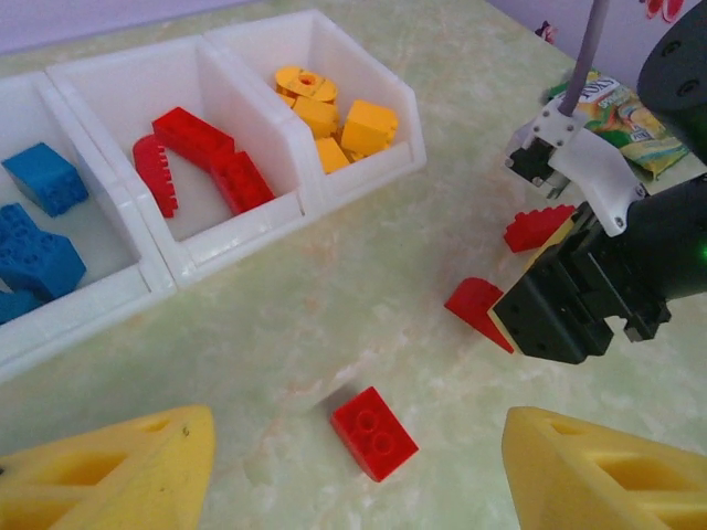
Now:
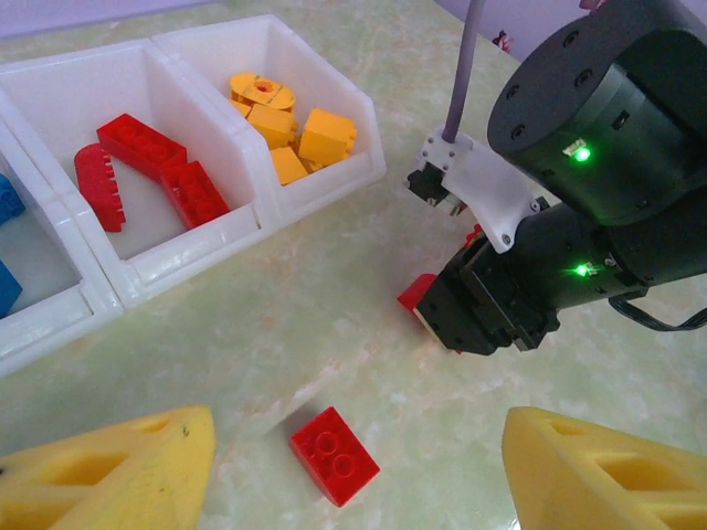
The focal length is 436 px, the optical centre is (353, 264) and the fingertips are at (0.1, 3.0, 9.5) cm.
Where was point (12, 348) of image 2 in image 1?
[77, 321]
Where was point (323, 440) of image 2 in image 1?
[363, 418]
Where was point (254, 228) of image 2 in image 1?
[298, 214]
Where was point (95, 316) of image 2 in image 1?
[152, 294]
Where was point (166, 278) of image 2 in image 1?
[216, 260]
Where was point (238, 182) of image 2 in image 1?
[282, 171]
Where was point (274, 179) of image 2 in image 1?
[318, 167]
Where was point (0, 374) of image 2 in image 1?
[68, 345]
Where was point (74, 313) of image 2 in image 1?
[133, 290]
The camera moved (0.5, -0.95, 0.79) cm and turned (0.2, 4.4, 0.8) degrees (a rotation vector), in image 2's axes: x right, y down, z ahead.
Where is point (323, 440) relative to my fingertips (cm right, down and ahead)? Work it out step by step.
Match in image 1: (363, 418)
Lens distortion: small
With the camera's turn undone = (363, 418) rotated by (-0.2, -4.4, -0.8) degrees = (332, 420)
Disparity in y = 420 - 440 = -20 px
Pixels from centre = 420 - 264 = 156 px
Depth = (focal length * move down - pixels from centre * move ahead) / disparity = (436 * (-0.95) - 156 * 0.79) / (-20) = (-414.2 - 123.24) / (-20) = -537.44 / (-20) = 26.9 cm
Right of the camera = (x - centre x) * depth / focal length = (323 - 353) * 26.9 / 436 = -1.9 cm
Down from the camera = (y - centre y) * depth / focal length = (440 - 264) * 26.9 / 436 = 10.9 cm
Offset = (right, down, depth) - fingertips = (-1.9, 10.9, 26.9) - (0.1, 3.0, 9.5) = (-2.0, 7.9, 17.4) cm
Between the fingers? no
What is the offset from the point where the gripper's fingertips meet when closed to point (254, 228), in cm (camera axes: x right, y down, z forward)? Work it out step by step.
Match in image 1: (298, 214)
Lens distortion: small
With the camera's turn undone = (298, 214) rotated by (-0.2, -4.4, -0.8) degrees = (263, 216)
Disparity in y = 216 - 228 = -12 px
Pixels from centre = 216 - 264 = -48 px
Depth = (focal length * move down - pixels from centre * move ahead) / disparity = (436 * (-0.95) - (-48) * 0.79) / (-12) = (-414.2 - (-37.92)) / (-12) = -376.28 / (-12) = 31.4 cm
Right of the camera = (x - centre x) * depth / focal length = (254 - 353) * 31.4 / 436 = -7.1 cm
Down from the camera = (y - centre y) * depth / focal length = (228 - 264) * 31.4 / 436 = -2.6 cm
Offset = (right, down, depth) - fingertips = (-7.1, -2.6, 31.4) - (0.1, 3.0, 9.5) = (-7.2, -5.6, 21.9) cm
Between the fingers? no
